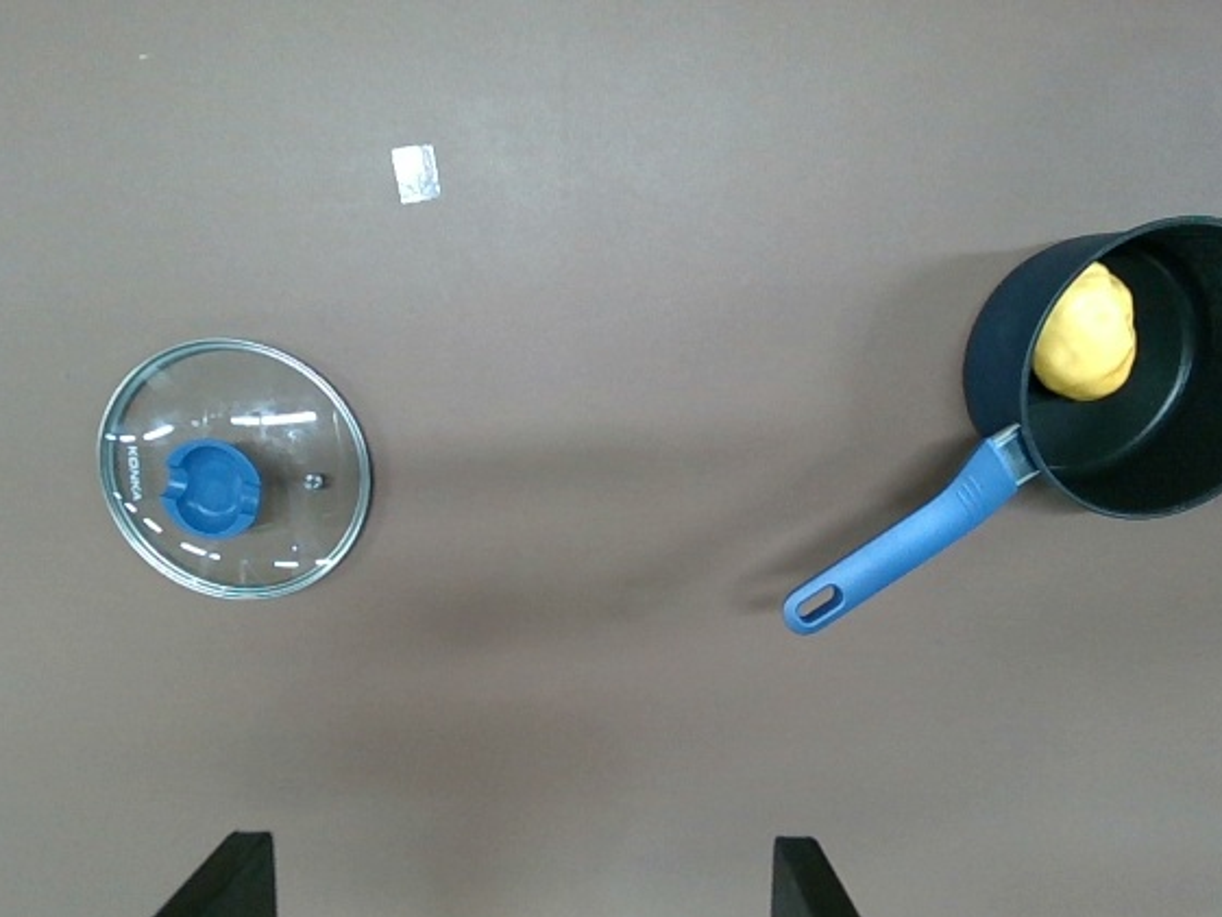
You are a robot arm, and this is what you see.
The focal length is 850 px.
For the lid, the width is 0.169 meters.
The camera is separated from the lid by 0.491 meters.
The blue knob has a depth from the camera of 0.506 meters.
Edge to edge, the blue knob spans 0.057 meters.
